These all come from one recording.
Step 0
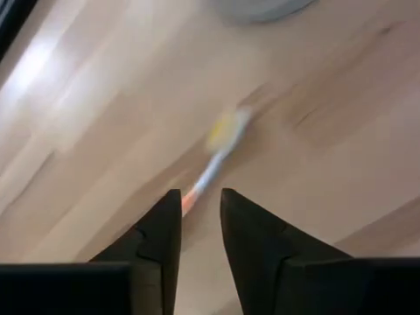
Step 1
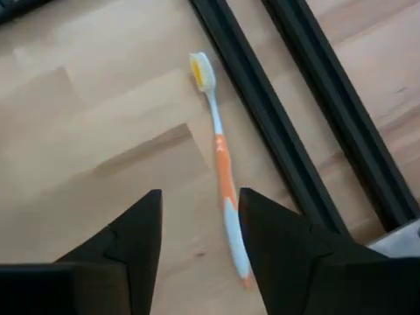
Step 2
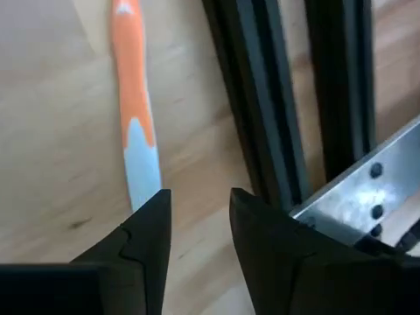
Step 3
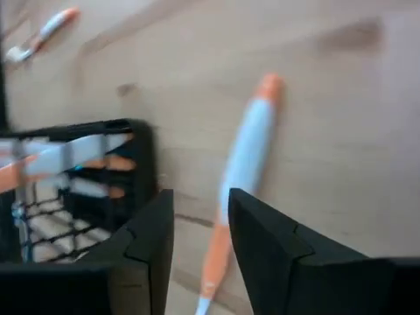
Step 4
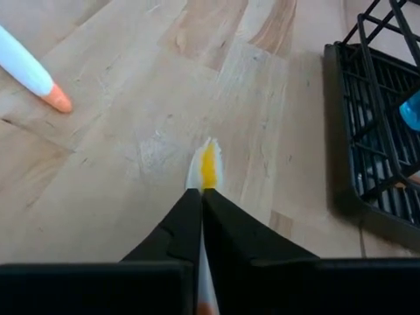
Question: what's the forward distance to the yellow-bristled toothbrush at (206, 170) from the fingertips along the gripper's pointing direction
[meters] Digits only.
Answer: 0.022

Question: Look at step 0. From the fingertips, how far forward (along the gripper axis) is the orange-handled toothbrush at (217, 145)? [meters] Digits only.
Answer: 0.078

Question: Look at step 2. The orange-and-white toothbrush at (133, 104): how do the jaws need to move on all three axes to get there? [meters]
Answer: left 0.028, up 0.034 and forward 0.017

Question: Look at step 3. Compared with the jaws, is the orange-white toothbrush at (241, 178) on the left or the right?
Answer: right

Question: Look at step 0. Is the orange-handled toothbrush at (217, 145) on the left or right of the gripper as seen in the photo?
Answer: right

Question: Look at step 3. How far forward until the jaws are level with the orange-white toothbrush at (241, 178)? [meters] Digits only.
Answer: 0.025

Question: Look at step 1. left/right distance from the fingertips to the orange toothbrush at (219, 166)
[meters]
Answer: right 0.022

